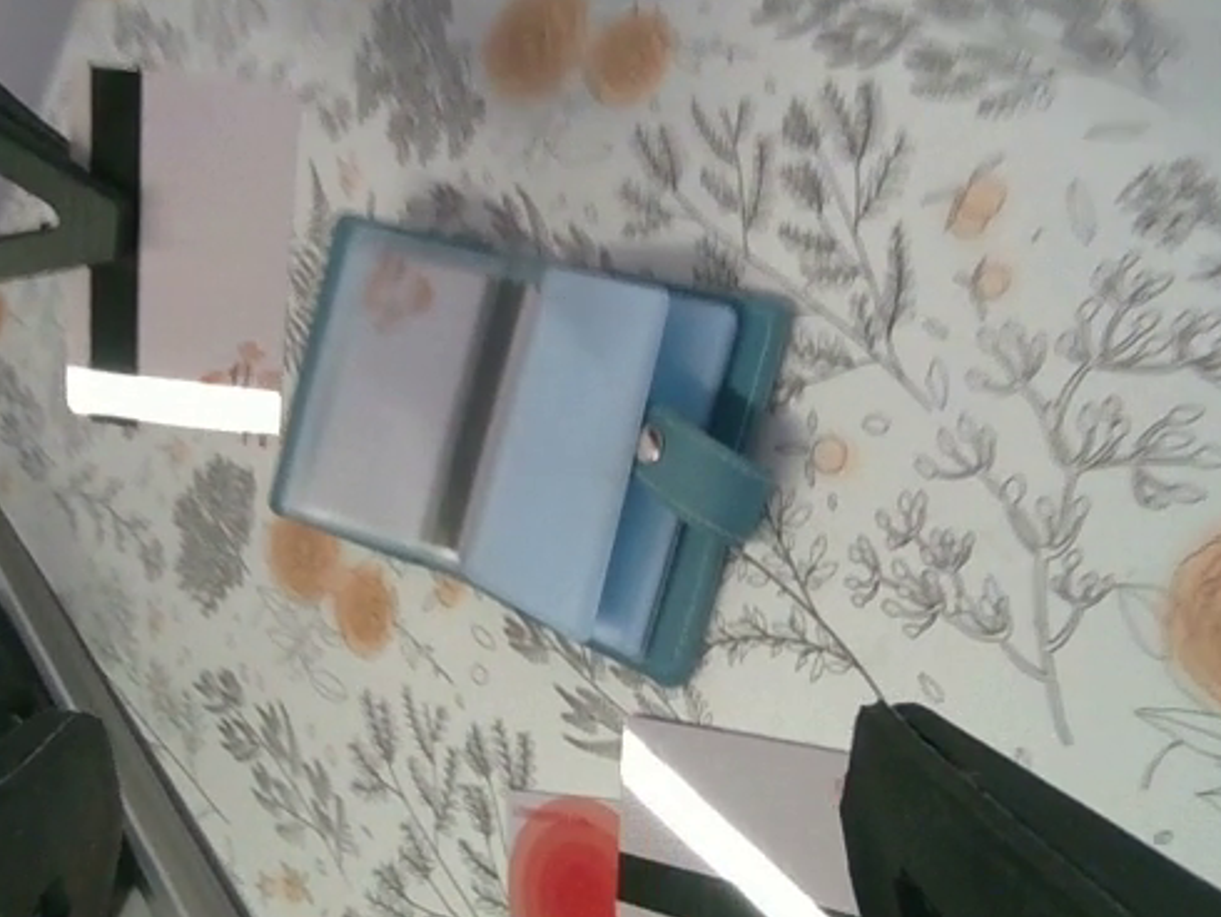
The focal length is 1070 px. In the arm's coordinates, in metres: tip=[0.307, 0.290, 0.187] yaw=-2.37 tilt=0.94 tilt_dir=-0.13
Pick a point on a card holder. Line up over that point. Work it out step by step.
Card holder: pixel (529, 399)
Spot straight below the gripper: (1053, 699)
Gap right in the image ≈ -0.126 m
Gap up in the image ≈ 0.082 m
Image right, in the arm's axes = (cos(yaw), sin(yaw)) = (cos(-2.37), sin(-2.37)) = (-0.717, -0.697)
Image up, in the arm's axes = (-sin(yaw), cos(yaw)) = (0.697, -0.717)
Move = gap right × image right + gap up × image up = -0.126 × (-0.717, -0.697) + 0.082 × (0.697, -0.717) = (0.147, 0.029) m
New position = tip + move = (0.307, 0.290) + (0.147, 0.029) = (0.454, 0.319) m
Distance to move = √(0.147² + 0.029²) = 0.150 m
Lined up before moving (within 0.02 m)? 0.150 ≥ 0.02, so no
